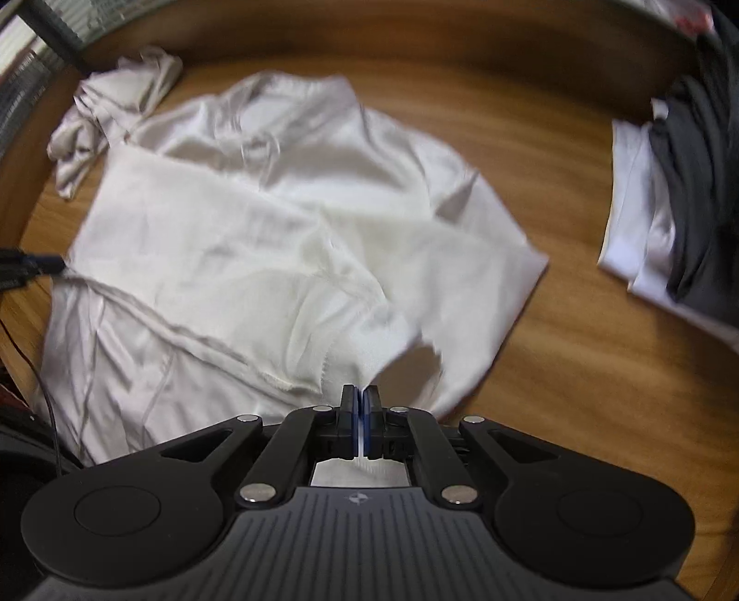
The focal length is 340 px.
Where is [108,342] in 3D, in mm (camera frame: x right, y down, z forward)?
(-272, 32, 299)

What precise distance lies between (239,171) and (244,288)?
119mm

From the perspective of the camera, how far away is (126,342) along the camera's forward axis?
294 millimetres

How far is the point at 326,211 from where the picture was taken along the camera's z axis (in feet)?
0.873

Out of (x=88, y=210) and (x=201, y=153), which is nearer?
(x=201, y=153)

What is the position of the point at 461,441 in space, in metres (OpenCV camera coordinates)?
(0.027, 0.034, 0.084)

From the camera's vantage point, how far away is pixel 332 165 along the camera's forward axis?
0.272 metres

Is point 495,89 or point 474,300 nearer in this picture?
point 474,300

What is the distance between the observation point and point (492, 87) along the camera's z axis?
271mm

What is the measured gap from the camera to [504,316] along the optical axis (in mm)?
216

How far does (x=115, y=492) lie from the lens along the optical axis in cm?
4.6

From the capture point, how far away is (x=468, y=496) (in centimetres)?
5.5

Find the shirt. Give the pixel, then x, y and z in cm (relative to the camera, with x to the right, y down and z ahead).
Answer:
(277,231), at (-6.7, -6.7, 27.2)

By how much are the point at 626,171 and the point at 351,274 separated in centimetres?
25.4

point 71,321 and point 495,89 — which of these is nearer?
point 495,89

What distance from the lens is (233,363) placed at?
0.257 m

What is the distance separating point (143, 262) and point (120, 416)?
16.2cm

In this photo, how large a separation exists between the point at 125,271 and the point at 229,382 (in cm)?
17.8
